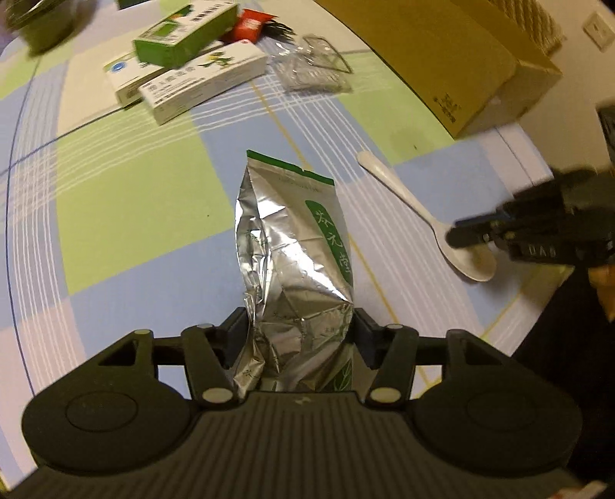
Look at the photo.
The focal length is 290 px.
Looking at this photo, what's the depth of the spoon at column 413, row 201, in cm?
Close to 23.7 cm.
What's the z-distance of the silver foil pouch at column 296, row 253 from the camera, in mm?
132 mm from the camera.
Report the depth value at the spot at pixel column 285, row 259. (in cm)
I'd estimate 13.1 cm.
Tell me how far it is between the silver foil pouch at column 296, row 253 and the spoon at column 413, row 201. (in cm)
They're about 15.1 cm apart.
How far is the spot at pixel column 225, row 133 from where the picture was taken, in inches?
Maybe 9.1 in.
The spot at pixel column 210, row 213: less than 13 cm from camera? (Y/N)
N
